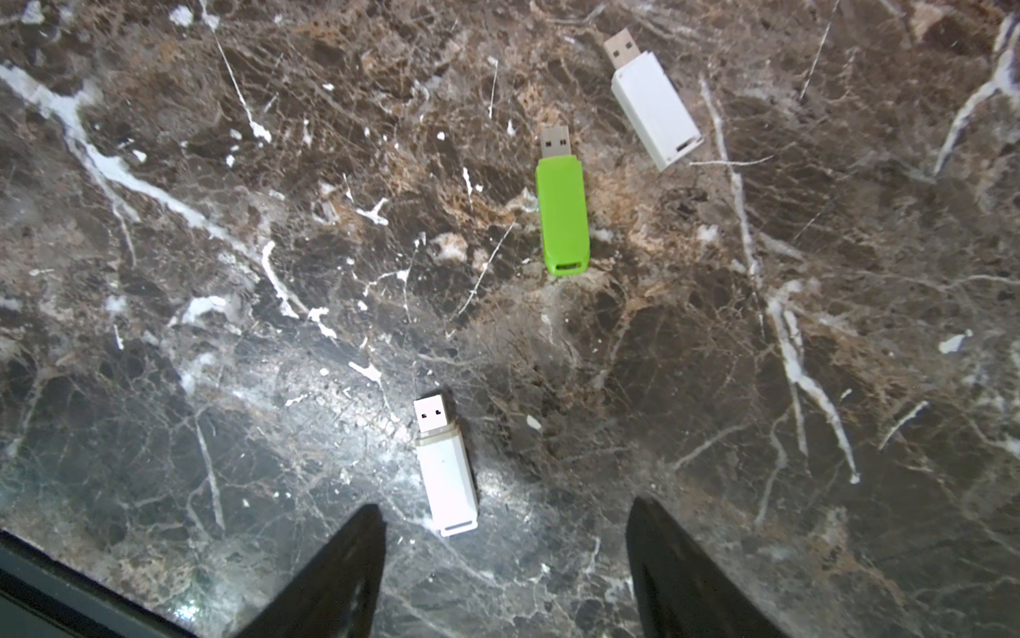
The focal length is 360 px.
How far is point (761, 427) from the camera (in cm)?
15.2
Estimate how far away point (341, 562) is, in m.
0.071
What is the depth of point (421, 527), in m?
0.153
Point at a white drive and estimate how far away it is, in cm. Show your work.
Position in the image: (651, 101)
Opposite edges: (612, 37), (682, 156)
Size in pixels = sqrt((682 - 612)**2 + (156 - 37)**2) = 138 px
Real size ~ 5.4 cm
Depth = focal length * real size / size in pixels = 360 * 5.4 / 138 = 14.1 cm
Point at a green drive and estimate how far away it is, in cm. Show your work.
Position in the image: (561, 213)
Opposite edges: (538, 203), (585, 198)
Size in pixels = sqrt((585 - 538)**2 + (203 - 198)**2) = 47 px
Real size ~ 1.9 cm
Depth = focal length * real size / size in pixels = 360 * 1.9 / 47 = 14.6 cm
